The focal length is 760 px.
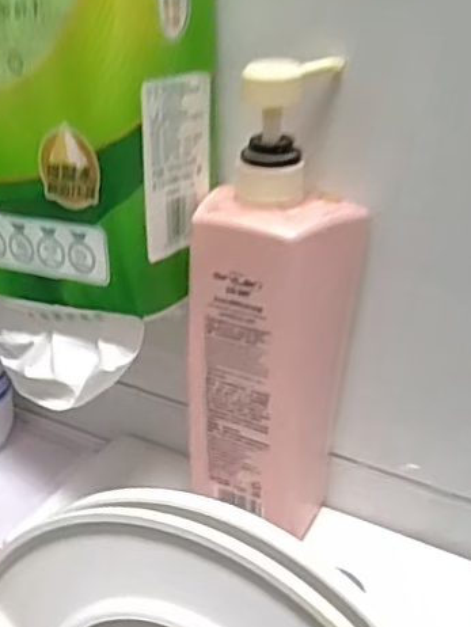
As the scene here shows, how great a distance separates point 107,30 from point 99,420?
0.360 meters

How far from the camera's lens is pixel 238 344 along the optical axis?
0.430 meters

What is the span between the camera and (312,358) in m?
0.427

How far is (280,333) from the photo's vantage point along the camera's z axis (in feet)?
1.355

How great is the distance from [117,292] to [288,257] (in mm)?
94

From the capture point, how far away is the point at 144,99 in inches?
14.86

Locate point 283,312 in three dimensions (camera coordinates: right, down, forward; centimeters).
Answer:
(2.5, 0.0, 40.8)

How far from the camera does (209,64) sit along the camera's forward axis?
1.390 ft

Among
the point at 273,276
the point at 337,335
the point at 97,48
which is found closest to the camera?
the point at 97,48

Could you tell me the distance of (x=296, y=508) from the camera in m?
0.475

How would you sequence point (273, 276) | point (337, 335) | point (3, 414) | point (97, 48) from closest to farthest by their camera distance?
point (97, 48)
point (273, 276)
point (337, 335)
point (3, 414)

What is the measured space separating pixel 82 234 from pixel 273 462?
0.569ft

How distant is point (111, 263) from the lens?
0.407 m

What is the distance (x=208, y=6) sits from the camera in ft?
1.348

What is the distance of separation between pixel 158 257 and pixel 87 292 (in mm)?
46

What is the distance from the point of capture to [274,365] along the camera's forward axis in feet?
1.389

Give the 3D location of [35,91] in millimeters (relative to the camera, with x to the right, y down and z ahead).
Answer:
(-101, -111, 389)

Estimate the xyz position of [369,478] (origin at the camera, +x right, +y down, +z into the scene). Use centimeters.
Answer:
(9.2, 11.3, 52.2)

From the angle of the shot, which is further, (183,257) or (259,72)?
(183,257)

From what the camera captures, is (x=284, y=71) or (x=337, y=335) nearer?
(x=284, y=71)

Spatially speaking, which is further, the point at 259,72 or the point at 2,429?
the point at 2,429

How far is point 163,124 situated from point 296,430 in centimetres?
18.3

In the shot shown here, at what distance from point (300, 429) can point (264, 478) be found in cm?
4.8
